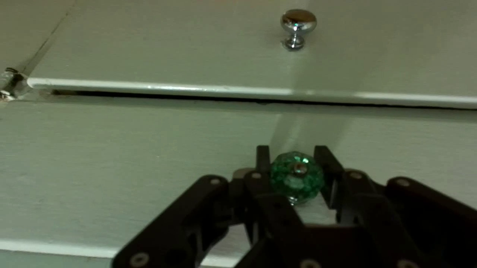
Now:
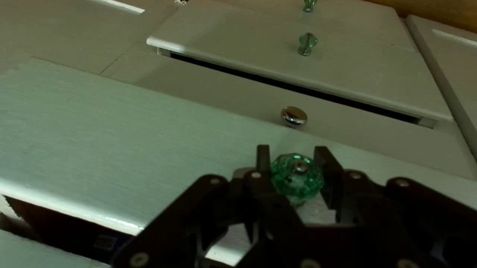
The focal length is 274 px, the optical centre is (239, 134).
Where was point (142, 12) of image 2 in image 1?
out of view
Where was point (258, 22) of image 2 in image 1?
out of view
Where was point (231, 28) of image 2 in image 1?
out of view
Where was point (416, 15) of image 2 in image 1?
out of view
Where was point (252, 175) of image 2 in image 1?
on the gripper
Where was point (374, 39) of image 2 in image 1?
out of view
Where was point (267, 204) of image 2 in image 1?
on the gripper
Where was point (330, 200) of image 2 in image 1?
on the gripper
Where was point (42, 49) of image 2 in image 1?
out of view
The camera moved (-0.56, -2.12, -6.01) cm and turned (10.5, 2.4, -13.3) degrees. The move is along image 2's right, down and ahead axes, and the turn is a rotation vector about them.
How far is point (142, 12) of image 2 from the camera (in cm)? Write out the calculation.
In image 1: out of view, so can't triangulate
Depth by eye: about 51.1 cm
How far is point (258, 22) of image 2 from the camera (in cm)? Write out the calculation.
In image 1: out of view, so can't triangulate
Depth by eye: about 49.6 cm
